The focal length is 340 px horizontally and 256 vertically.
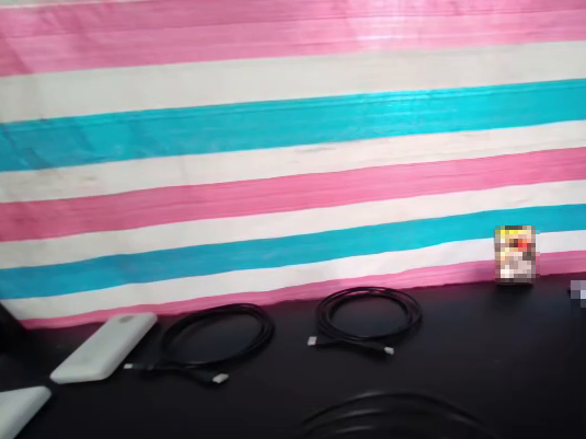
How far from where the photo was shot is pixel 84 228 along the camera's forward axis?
23.59 inches

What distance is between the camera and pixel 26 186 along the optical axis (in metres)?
0.577

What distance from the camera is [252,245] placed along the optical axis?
0.598 meters

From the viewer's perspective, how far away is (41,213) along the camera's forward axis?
598mm

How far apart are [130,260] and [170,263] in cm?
5.5

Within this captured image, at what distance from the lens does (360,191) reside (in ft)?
1.751

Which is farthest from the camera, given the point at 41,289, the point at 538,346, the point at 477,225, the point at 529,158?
the point at 41,289

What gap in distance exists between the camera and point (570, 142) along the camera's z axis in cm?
45.0

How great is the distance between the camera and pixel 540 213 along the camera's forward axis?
521 millimetres

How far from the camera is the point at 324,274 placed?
61.8 cm

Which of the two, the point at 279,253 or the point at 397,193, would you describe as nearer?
the point at 397,193

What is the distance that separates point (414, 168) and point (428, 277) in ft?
0.888

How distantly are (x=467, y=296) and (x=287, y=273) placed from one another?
13.02 inches

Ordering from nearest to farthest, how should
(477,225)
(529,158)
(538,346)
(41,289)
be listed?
(538,346) < (529,158) < (477,225) < (41,289)

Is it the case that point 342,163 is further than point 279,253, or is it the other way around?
point 279,253

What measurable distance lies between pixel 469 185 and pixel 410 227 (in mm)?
136

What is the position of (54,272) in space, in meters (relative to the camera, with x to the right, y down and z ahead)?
(-0.345, 0.111, 0.641)

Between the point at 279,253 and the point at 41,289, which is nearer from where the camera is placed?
the point at 279,253

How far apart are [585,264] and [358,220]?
44.8 cm

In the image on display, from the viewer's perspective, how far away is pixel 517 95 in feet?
1.395

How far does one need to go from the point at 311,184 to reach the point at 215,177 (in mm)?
130

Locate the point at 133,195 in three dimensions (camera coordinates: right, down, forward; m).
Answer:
(-0.210, -0.042, 0.570)

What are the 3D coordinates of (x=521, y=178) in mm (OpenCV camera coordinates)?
(374, -93, 495)
